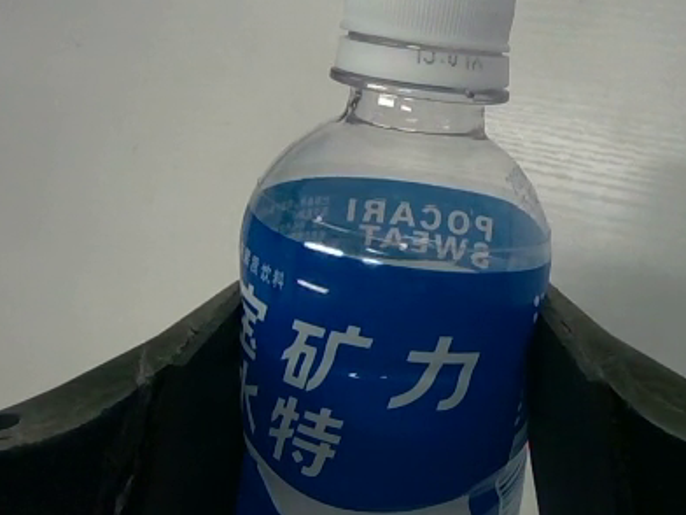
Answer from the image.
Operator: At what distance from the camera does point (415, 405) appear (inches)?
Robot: Depth: 4.2 inches.
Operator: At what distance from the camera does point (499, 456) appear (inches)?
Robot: Depth: 4.6 inches.
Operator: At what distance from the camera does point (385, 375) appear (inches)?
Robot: Depth: 4.1 inches.
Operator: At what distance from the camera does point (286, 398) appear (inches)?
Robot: Depth: 4.4 inches.
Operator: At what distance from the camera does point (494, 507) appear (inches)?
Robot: Depth: 4.8 inches.
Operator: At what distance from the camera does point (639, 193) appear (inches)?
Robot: Depth: 9.0 inches.
